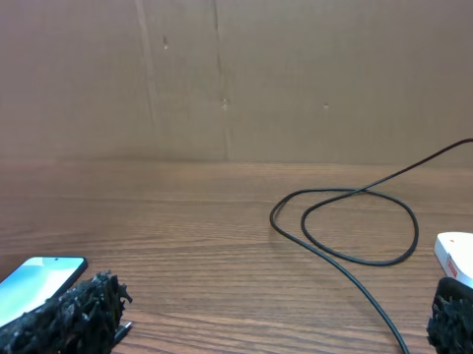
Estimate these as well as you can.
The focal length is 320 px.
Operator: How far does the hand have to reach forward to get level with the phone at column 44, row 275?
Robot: It's 0.198m.
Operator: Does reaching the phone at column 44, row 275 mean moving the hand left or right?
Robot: For the phone at column 44, row 275, it's left.
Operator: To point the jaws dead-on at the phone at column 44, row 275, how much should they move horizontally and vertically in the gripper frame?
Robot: Move the gripper 0.261m to the left and 0.174m down.
